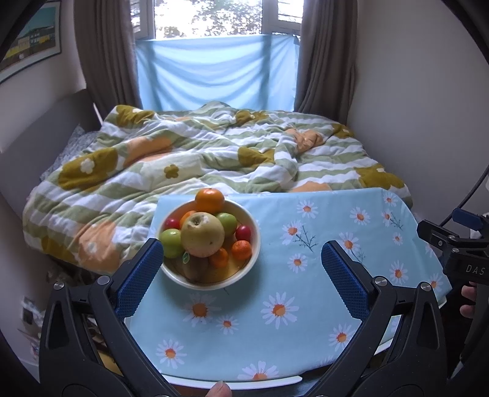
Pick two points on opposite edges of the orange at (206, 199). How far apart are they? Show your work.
Real size ≈ 5.6 cm
Edges: (195, 197), (223, 203)
Size in pixels = √((223 - 195)² + (203 - 197)²) = 29 px
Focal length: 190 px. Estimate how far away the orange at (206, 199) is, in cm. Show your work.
Depth = focal length × real size / size in pixels = 190 × 5.6 / 29 = 36.7 cm
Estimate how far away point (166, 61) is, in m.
1.154
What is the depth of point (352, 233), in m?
0.371
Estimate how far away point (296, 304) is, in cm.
26.8
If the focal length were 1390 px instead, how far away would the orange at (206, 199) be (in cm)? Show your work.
Depth = focal length × real size / size in pixels = 1390 × 5.6 / 29 = 268.4 cm
